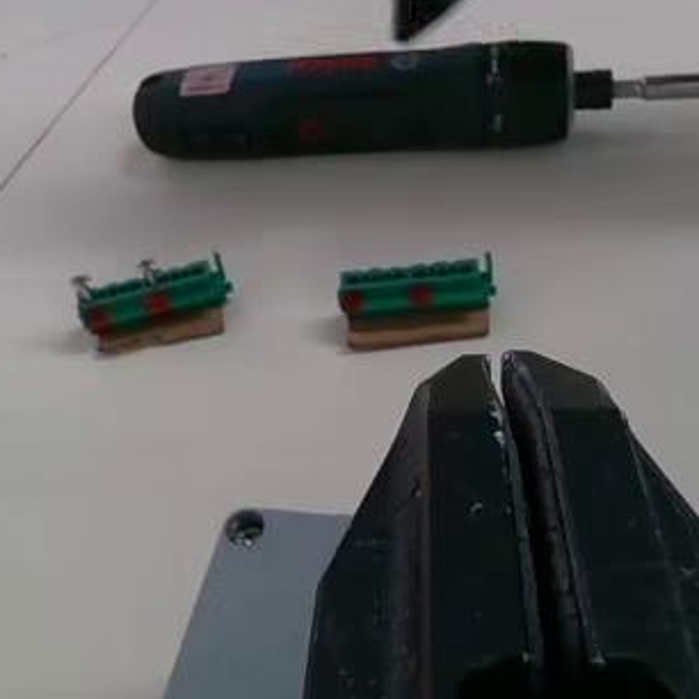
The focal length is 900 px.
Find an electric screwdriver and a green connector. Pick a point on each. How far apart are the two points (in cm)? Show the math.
Electric screwdriver: pixel (508, 92), depth ≈ 33.6 cm
Green connector: pixel (432, 286), depth ≈ 27.5 cm
Difference in the image plane ≈ 8.0 cm
Depth difference = 33.6 − 27.5 = 6.1 cm
Distance = √(difference in the image plane² + depth difference²) = √(8.0² + 6.1²) = 10.1 cm
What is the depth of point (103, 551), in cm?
23.7
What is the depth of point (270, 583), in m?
0.16
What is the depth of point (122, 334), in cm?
29.1
